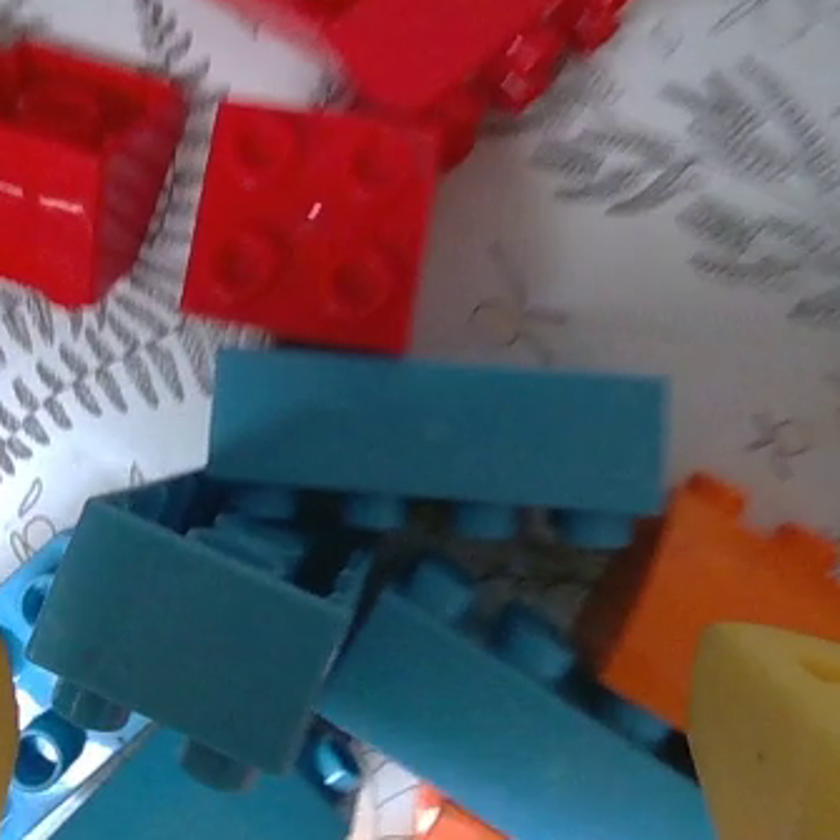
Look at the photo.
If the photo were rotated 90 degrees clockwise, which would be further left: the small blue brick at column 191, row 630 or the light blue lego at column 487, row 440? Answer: the small blue brick
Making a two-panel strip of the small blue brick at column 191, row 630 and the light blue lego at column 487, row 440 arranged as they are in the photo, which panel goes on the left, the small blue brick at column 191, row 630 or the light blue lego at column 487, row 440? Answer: the small blue brick
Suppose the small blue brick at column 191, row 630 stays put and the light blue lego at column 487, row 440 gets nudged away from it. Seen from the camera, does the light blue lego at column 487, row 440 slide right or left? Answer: right
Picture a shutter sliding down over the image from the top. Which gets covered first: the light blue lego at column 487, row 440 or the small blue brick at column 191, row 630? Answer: the light blue lego
